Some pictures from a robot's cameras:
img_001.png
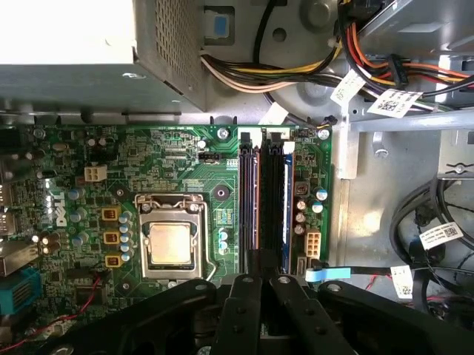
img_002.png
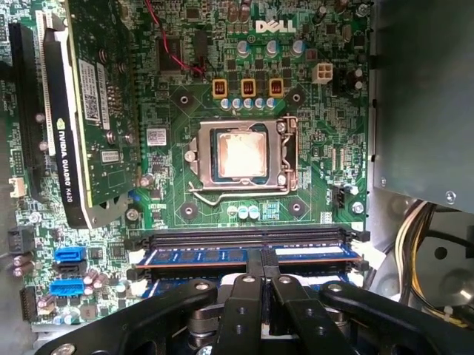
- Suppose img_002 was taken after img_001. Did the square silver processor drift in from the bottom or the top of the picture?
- The bottom
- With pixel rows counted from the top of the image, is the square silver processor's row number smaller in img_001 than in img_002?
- No
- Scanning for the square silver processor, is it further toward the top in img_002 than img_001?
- Yes
